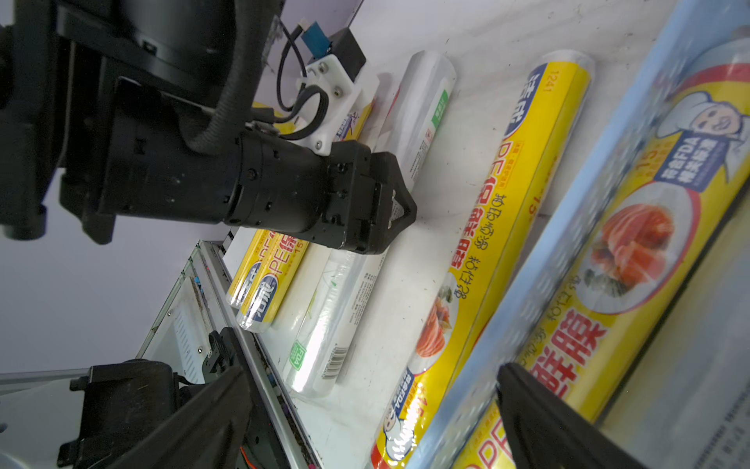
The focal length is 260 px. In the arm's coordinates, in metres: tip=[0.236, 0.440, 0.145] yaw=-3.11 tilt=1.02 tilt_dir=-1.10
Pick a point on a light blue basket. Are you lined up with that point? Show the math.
Light blue basket: pixel (457, 416)
Where the gripper would land if it went straight down: (453, 370)
Gap right in the picture ≈ 0.012 m
Gap up in the picture ≈ -0.016 m
Picture right, in the arm's axes = (cos(yaw), sin(yaw)) = (cos(-3.11), sin(-3.11)) = (-1.000, -0.032)
Picture up, in the arm's axes = (-sin(yaw), cos(yaw)) = (0.032, -1.000)
Move = gap right × picture right + gap up × picture up = 0.012 × (-1.000, -0.032) + (-0.016) × (0.032, -1.000) = (-0.013, 0.016) m
New position = tip + move = (0.236, 0.440) + (-0.013, 0.016) = (0.223, 0.456) m
Distance to move = √((-0.013)² + 0.016²) = 0.021 m
Lined up (within 0.02 m)? 0.021 ≥ 0.02, so no
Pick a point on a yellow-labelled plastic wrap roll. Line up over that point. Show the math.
Yellow-labelled plastic wrap roll: pixel (259, 308)
Where the gripper would land if it went straight down: (453, 370)
Gap right in the picture ≈ -0.219 m
Gap up in the picture ≈ 0.052 m
Picture right, in the arm's axes = (cos(yaw), sin(yaw)) = (cos(-3.11), sin(-3.11)) = (-1.000, -0.032)
Picture up, in the arm's axes = (-sin(yaw), cos(yaw)) = (0.032, -1.000)
Move = gap right × picture right + gap up × picture up = -0.219 × (-1.000, -0.032) + 0.052 × (0.032, -1.000) = (0.221, -0.045) m
New position = tip + move = (0.236, 0.440) + (0.221, -0.045) = (0.457, 0.395) m
Distance to move = √(0.221² + (-0.045)²) = 0.226 m
Already lined up (within 0.02 m)? 0.226 ≥ 0.02, so no
